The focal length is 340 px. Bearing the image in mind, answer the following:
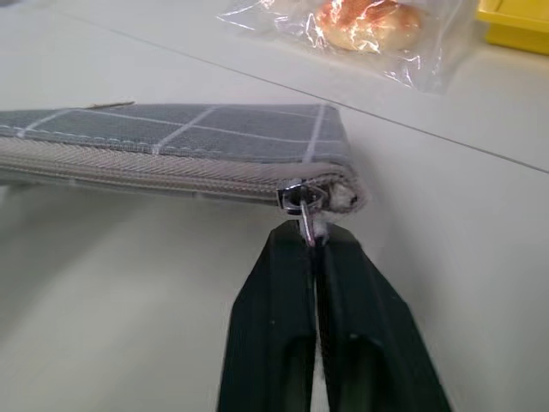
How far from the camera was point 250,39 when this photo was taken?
338 mm

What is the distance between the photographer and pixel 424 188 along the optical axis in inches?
7.24

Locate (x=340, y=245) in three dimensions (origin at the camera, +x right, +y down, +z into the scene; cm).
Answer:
(1.5, 0.9, 7.4)

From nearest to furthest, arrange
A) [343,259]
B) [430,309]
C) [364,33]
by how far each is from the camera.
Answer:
[343,259], [430,309], [364,33]

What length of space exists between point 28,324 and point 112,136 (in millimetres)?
101

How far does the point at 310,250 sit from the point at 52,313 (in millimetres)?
129

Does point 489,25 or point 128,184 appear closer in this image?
point 128,184

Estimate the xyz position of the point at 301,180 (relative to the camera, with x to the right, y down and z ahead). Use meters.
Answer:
(0.008, -0.006, 0.085)

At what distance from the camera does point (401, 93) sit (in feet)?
0.827

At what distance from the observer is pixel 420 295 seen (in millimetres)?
141

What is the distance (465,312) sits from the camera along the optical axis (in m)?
0.134

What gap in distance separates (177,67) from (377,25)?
180 mm

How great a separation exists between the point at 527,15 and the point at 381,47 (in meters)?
0.111

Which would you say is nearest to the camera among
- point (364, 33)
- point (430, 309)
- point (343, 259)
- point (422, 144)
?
point (343, 259)

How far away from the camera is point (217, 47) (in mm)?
332

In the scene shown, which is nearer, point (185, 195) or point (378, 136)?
point (185, 195)

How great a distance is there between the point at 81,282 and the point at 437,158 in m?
0.201

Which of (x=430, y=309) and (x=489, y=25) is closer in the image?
(x=430, y=309)

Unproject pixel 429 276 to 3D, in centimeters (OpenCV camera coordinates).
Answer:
(6.9, 3.1, 14.7)

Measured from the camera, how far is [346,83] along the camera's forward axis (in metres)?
0.268

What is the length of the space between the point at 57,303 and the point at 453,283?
0.562 ft

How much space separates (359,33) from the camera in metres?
0.290

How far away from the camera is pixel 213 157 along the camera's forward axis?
8.7cm
